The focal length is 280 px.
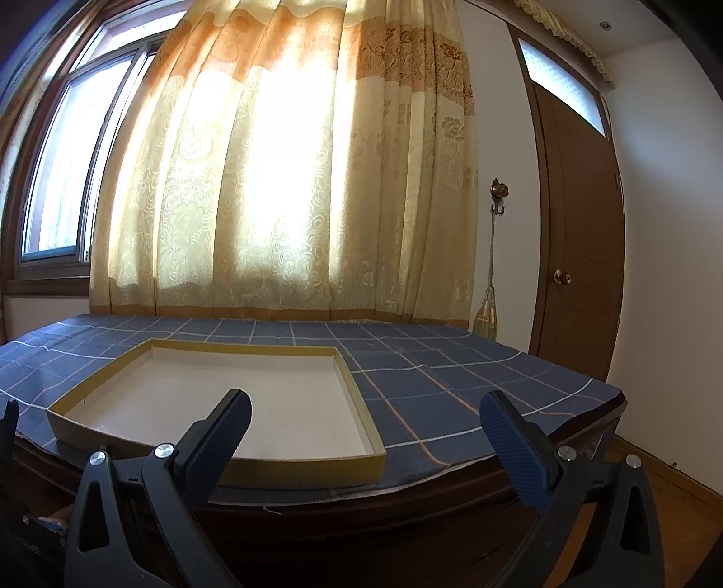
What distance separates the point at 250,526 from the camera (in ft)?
0.466

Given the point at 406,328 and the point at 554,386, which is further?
the point at 406,328

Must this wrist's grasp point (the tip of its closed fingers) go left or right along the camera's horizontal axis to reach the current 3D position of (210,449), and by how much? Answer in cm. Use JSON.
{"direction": "left", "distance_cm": 5.1}

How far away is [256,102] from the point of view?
20.92 inches

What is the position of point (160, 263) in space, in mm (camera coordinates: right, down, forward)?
(-533, -128, 571)

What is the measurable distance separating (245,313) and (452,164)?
695 mm

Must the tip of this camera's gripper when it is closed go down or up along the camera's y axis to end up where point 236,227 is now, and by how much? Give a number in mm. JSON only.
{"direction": "up", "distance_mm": 245}

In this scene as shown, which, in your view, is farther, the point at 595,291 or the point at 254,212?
the point at 595,291

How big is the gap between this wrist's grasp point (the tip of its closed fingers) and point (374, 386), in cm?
24.1

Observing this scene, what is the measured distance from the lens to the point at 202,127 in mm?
515

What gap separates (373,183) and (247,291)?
422 mm

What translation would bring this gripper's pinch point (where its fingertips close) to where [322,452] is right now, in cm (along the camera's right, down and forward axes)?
(-3.8, 8.2, 8.4)

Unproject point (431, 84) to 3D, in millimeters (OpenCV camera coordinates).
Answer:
(196, -674, 601)

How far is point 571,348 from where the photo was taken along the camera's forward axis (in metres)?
1.034

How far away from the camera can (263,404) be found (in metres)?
0.279

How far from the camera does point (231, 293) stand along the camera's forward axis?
2.125 feet

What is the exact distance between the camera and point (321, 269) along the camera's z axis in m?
0.682

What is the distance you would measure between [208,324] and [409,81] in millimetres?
866

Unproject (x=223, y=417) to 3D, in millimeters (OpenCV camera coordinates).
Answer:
(-51, 38, 85)

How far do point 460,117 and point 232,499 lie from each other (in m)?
0.942

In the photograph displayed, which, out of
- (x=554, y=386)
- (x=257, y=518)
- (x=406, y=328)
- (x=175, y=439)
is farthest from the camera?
(x=406, y=328)

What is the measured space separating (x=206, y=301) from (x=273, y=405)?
48.7 centimetres

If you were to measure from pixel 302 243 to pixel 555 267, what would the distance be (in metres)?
0.974

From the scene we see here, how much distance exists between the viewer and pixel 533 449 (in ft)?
0.218

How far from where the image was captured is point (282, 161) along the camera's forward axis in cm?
59.4

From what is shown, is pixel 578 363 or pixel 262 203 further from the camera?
pixel 578 363

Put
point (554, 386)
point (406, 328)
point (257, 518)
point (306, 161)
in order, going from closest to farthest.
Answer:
point (257, 518) < point (554, 386) < point (306, 161) < point (406, 328)
